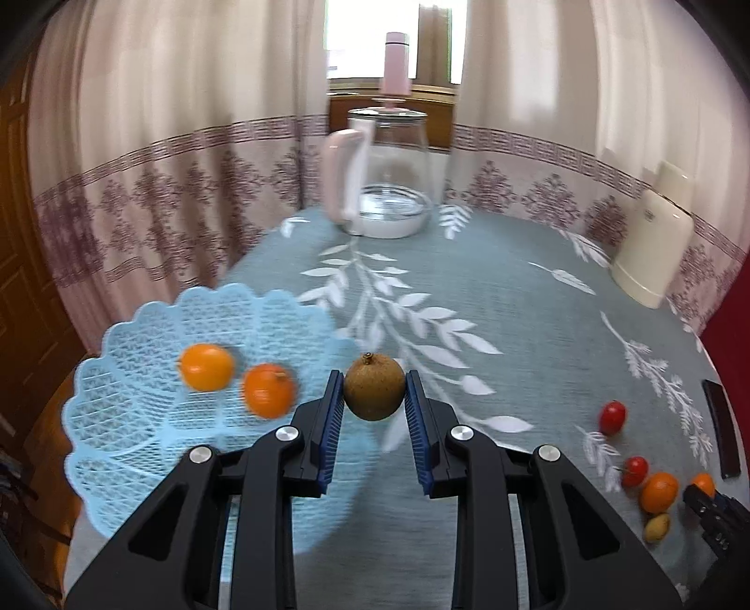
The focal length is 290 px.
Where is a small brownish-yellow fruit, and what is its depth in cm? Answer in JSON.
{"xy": [376, 380], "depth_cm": 10.9}
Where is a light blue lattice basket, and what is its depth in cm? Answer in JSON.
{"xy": [146, 401], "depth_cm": 16.5}
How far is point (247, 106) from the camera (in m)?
0.462
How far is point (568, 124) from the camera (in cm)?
39.8
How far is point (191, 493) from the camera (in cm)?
4.7
